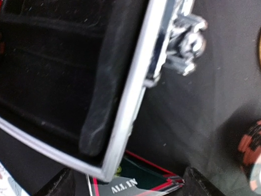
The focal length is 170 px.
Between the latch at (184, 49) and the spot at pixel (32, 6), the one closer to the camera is the latch at (184, 49).
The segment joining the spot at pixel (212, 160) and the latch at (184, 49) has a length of 3.0 in.
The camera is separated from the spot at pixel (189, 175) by 3.4 in.
